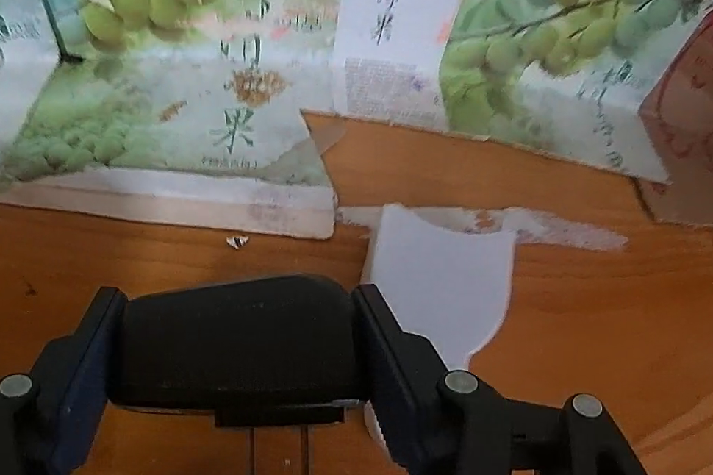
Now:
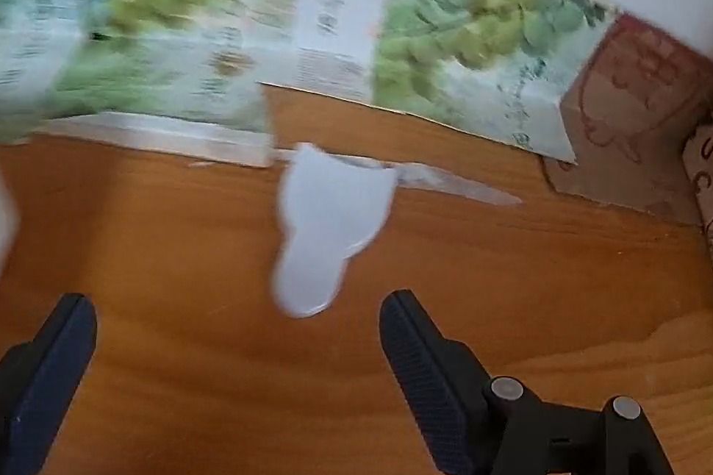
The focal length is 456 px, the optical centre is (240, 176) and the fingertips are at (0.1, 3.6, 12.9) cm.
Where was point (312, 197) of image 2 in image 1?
[418, 283]
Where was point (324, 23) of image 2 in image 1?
[381, 24]
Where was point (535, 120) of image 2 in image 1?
[621, 134]
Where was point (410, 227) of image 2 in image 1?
[528, 300]
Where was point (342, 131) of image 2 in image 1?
[420, 175]
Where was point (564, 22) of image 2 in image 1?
[658, 17]
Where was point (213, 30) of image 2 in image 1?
[226, 40]
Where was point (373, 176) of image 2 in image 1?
[488, 244]
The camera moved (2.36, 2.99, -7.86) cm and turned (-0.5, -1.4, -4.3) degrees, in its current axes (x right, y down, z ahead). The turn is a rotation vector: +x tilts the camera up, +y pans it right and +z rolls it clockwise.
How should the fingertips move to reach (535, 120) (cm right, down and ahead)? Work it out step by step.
Same point in image 1: (621, 134)
Lens distortion: too large to triangulate
Depth by eye: about 27.3 cm
Right of the camera: about 21.0 cm
Down from the camera: about -4.0 cm
Offset = (right, down, depth) - fingertips = (21.0, -4.0, 27.3) - (0.1, 3.6, 12.9) = (20.9, -7.6, 14.4) cm
Between the fingers? no
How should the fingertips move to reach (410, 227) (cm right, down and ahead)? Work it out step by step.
Same point in image 1: (528, 300)
Lens distortion: too large to triangulate
Depth by eye: about 22.9 cm
Right of the camera: about 9.0 cm
Down from the camera: about 2.7 cm
Offset = (right, down, depth) - fingertips = (9.0, 2.7, 22.9) - (0.1, 3.6, 12.9) = (8.9, -0.9, 10.0) cm
Between the fingers? no
